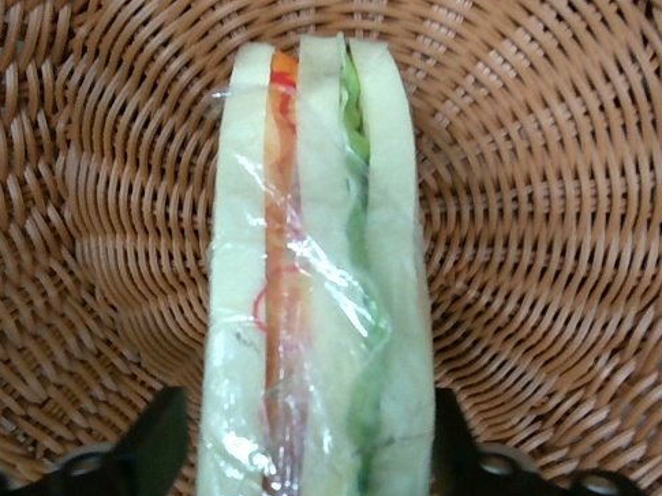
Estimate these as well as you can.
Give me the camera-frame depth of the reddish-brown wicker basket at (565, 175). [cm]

It's 17.1 centimeters away.

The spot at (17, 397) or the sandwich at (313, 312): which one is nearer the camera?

The sandwich at (313, 312) sits closer.

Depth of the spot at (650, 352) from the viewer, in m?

Maybe 0.177 meters.

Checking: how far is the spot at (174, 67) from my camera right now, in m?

0.177 meters from the camera.

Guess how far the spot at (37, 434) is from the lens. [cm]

19.1 centimeters or so.

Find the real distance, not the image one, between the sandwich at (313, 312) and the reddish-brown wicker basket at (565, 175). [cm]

Roughly 10.6 centimeters.

